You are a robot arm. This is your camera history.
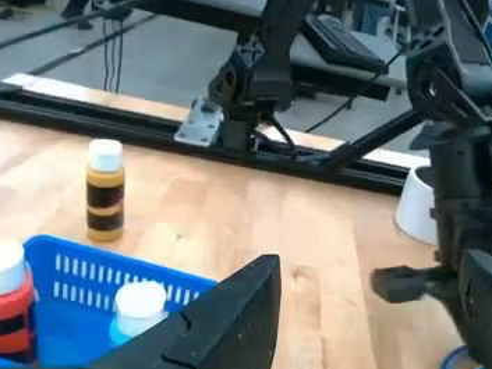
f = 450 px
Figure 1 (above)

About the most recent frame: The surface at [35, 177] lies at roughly 56.2 centimeters from the camera.
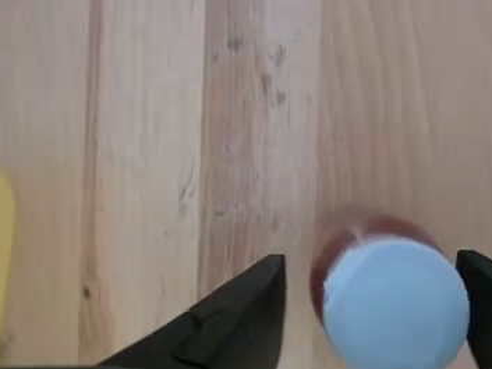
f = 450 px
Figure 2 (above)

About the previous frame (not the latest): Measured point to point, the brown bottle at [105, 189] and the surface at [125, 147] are 22.3 centimeters apart.
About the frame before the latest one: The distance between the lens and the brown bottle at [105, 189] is 44.9 centimeters.
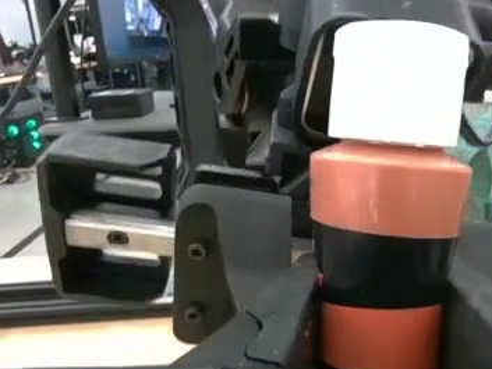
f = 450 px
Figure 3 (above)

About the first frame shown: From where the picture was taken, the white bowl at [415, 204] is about 55.8 centimeters away.
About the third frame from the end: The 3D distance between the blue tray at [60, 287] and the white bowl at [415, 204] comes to 40.4 centimeters.
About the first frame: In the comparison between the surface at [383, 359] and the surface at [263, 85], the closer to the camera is the surface at [383, 359].
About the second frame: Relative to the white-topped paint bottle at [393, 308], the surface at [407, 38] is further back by 9.4 centimeters.
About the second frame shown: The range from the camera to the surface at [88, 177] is 19.9 centimeters.
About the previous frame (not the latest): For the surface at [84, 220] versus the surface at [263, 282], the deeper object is the surface at [84, 220].
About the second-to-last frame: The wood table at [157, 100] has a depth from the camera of 19.5 centimeters.
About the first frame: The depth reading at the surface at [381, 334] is 40.9 centimeters.
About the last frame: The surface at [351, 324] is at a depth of 8.2 centimeters.
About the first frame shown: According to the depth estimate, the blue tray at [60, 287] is 39.6 centimeters from the camera.
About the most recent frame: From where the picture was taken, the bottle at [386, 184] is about 7.7 centimeters away.
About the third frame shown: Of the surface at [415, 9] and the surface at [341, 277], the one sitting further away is the surface at [415, 9].
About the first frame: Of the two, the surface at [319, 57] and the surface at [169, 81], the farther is the surface at [169, 81].
